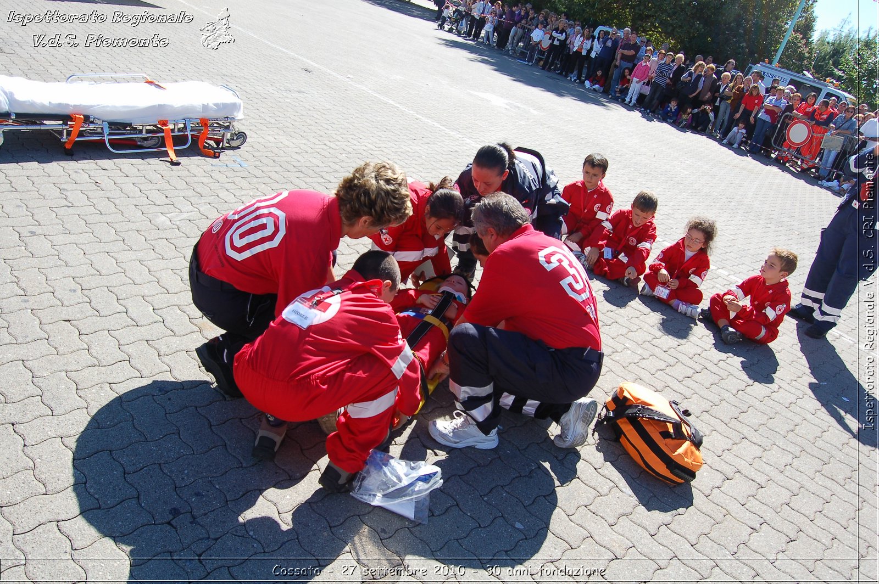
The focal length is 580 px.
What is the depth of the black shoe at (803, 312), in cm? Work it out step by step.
Edges: (788, 311), (816, 320)
Real span across the view ≈ 31.9 cm
Apparent span = √((816 − 788)² + (320 − 311)²) = 29 px
Distance from the camera = focal length × real span / apparent span = 580 × 31.9 / 29 = 638.0 cm
